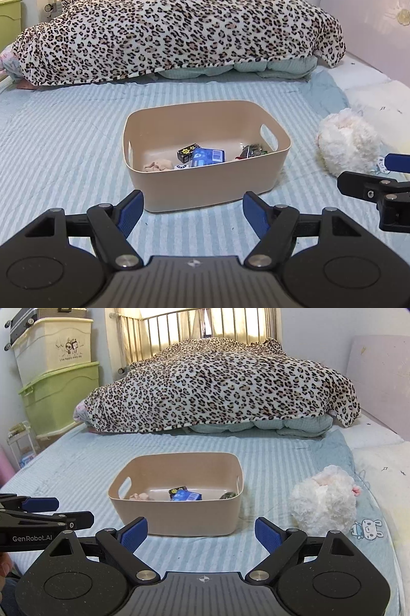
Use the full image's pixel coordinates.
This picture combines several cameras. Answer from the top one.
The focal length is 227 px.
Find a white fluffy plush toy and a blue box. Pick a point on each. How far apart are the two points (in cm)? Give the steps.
White fluffy plush toy: at (346, 144), depth ≈ 41.9 cm
Blue box: at (208, 156), depth ≈ 47.0 cm
Gap across the image ≈ 30.9 cm
Depth gap = 47.0 − 41.9 = 5.1 cm
Distance = √(gap across the image² + depth gap²) = √(30.9² + 5.1²) = 31.3 cm
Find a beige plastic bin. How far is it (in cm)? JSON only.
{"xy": [202, 185], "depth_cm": 35.5}
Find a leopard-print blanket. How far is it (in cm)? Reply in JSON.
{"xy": [169, 24], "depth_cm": 71.4}
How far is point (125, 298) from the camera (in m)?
0.044
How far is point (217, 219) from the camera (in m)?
0.386
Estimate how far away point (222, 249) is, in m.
0.337
